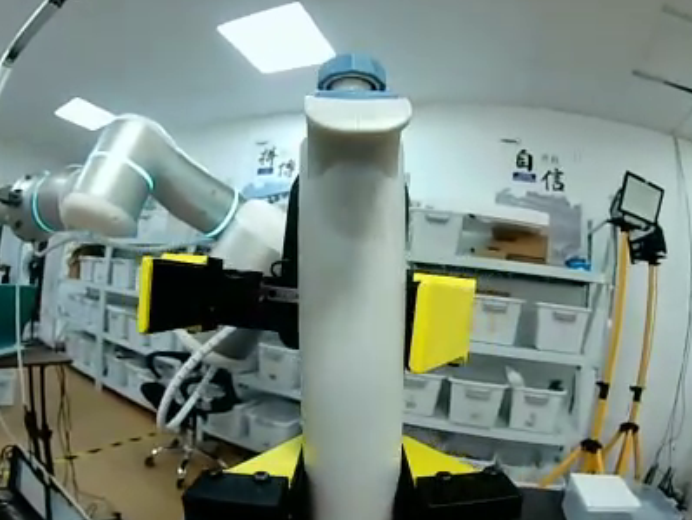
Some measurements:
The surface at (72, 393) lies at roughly 237.3 centimeters from the camera.
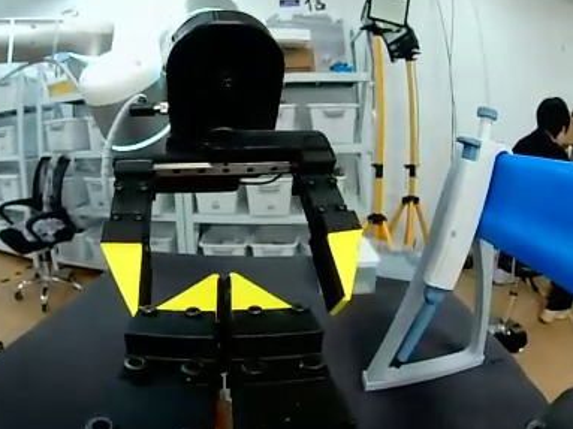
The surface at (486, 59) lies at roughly 213.1 centimeters from the camera.
